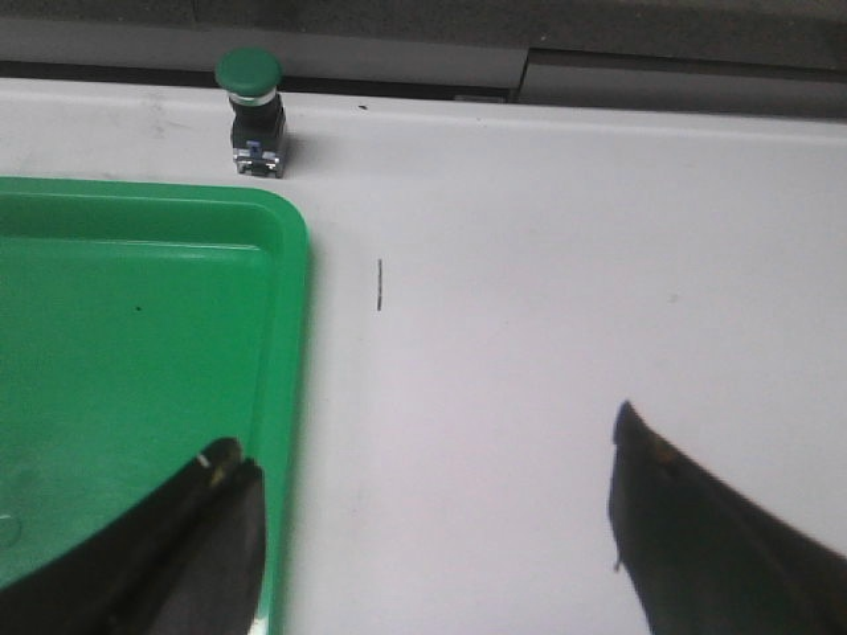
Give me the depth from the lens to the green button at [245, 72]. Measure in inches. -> 14.9 in from the camera.
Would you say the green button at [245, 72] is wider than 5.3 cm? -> No
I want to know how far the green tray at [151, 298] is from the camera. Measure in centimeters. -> 37.6 cm from the camera.
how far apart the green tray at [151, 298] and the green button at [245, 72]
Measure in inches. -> Straight line: 5.6 in.
